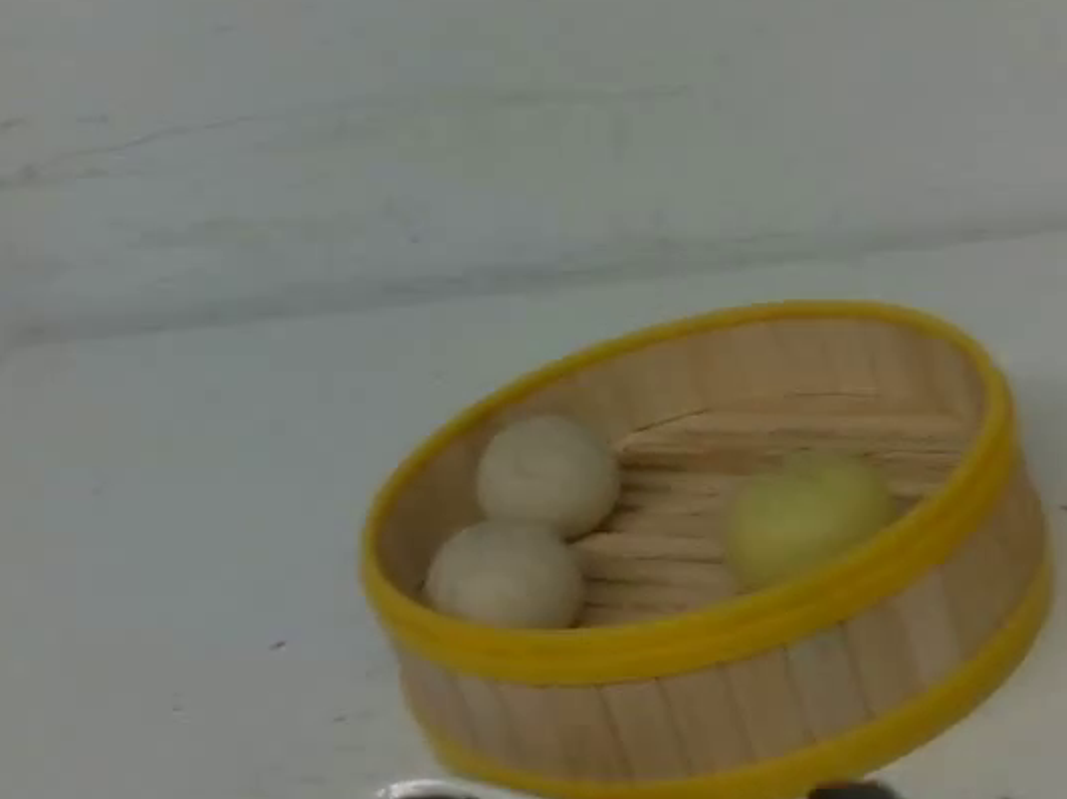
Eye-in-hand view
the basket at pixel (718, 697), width Roughly 200 millimeters
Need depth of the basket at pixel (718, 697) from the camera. Roughly 508 millimeters
